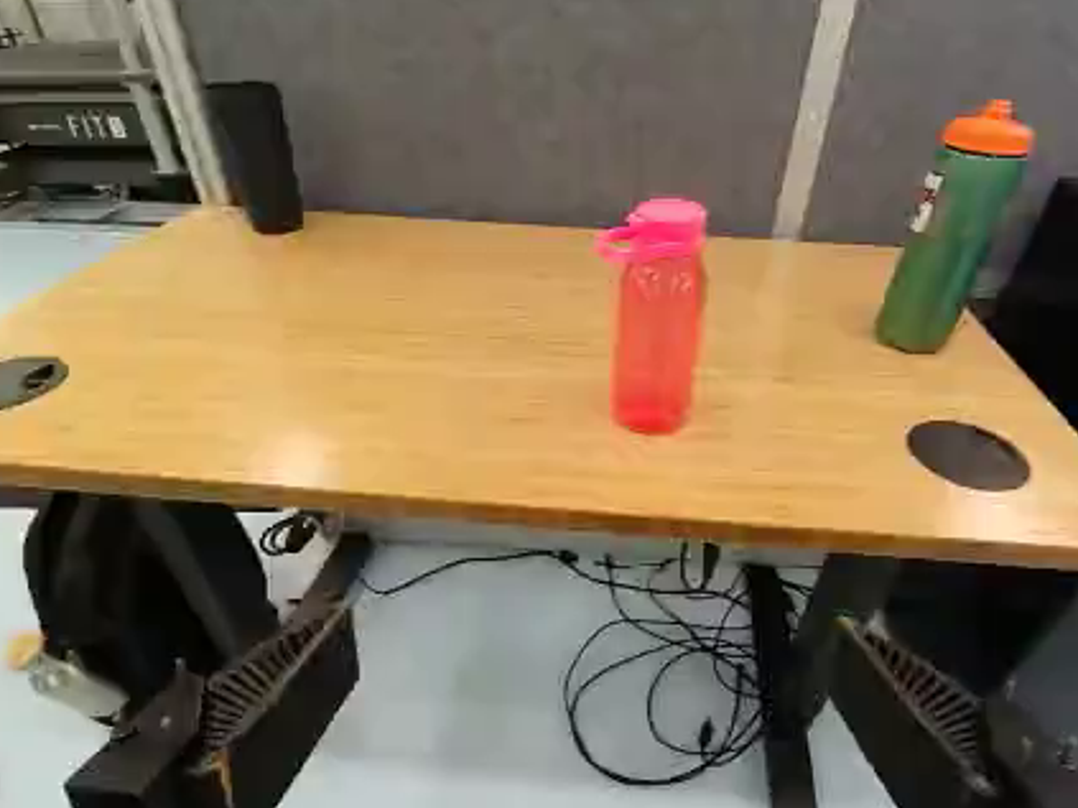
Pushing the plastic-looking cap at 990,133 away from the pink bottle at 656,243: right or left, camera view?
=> right
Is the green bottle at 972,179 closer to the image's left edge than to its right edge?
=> no
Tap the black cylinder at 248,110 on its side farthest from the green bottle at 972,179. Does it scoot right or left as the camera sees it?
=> right
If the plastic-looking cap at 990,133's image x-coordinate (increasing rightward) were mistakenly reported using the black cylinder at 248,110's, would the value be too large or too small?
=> too small
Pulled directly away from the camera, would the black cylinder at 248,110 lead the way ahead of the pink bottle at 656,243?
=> yes
